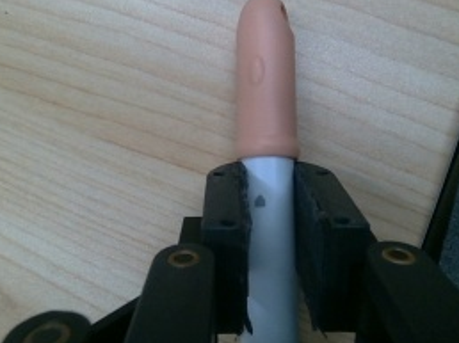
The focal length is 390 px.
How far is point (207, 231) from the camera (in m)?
0.071
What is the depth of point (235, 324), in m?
0.075
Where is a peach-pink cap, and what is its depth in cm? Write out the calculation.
Location: (267, 87)
Endpoints: (235, 75), (294, 75)
Size in the image = 294 − 235 = 59 px
Actual size ≈ 1.4 cm
Depth = focal length × actual size ÷ size in the image = 390 × 1.4 ÷ 59 = 9.3 cm
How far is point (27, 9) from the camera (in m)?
0.122
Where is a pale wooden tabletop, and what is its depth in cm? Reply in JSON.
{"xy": [63, 132], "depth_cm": 11.7}
